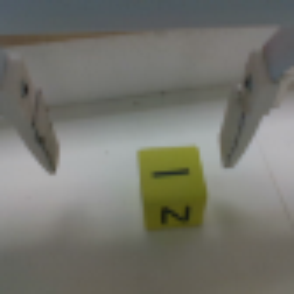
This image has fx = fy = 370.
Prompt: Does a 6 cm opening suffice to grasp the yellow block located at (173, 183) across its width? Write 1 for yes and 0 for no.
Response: 1

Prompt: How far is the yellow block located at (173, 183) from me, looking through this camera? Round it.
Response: Depth: 8 in.

